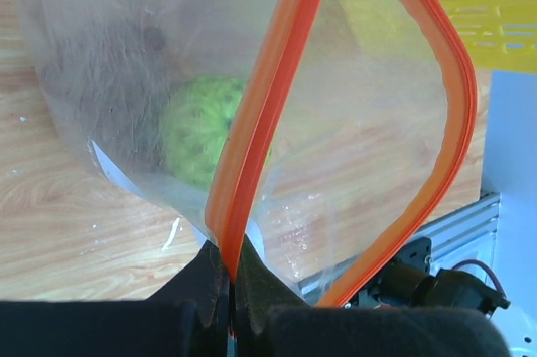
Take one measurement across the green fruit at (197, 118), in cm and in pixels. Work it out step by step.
True span ~ 9.2 cm
Edge pixels: (177, 176), (212, 77)
Span in pixels = sqrt((212 - 177)**2 + (176 - 77)**2) = 105 px
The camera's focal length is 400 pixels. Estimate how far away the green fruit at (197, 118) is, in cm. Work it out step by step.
Depth = focal length * true span / span in pixels = 400 * 9.2 / 105 = 35.0 cm
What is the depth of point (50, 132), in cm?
30.0
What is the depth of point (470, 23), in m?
0.305
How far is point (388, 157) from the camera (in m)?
0.502
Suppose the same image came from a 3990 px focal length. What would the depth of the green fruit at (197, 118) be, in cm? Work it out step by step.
Depth = focal length * true span / span in pixels = 3990 * 9.2 / 105 = 349.6 cm
